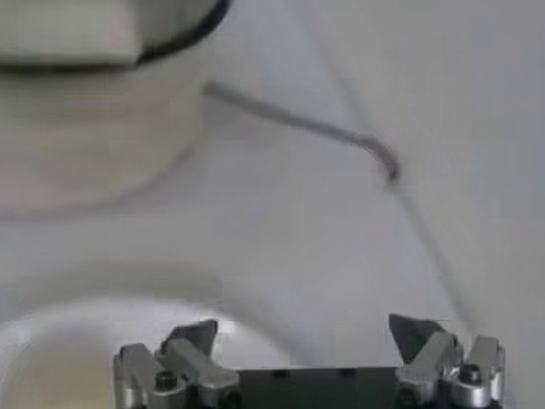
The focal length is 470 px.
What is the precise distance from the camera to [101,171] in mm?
369

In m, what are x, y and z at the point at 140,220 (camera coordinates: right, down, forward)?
(-0.110, 0.013, 0.397)

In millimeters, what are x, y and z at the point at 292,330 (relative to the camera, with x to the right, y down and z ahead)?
(16, 101, 371)

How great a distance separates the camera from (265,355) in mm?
332

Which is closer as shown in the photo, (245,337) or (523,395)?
(245,337)

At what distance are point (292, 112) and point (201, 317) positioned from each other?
281 millimetres

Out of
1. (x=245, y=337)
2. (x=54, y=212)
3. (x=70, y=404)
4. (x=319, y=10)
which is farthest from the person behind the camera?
(x=319, y=10)

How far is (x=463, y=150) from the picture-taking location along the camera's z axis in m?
0.437

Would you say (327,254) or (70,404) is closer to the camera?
(70,404)

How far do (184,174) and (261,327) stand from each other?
16.1cm

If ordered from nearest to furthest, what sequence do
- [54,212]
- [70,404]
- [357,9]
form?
1. [70,404]
2. [54,212]
3. [357,9]

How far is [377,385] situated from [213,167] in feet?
1.081

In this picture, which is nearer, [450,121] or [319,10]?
[450,121]

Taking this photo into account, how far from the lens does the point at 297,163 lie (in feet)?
1.594

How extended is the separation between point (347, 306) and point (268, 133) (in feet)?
0.671

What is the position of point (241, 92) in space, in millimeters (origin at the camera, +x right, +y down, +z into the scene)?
(-34, -124, 530)

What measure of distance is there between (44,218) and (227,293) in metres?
0.155

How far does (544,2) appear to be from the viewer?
0.354 meters

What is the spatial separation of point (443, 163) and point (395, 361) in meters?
0.200

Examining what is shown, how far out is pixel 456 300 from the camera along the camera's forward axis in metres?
0.431

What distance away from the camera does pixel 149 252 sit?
38.0cm

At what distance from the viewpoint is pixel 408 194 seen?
50.0cm

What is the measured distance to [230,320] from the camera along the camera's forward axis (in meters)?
0.336
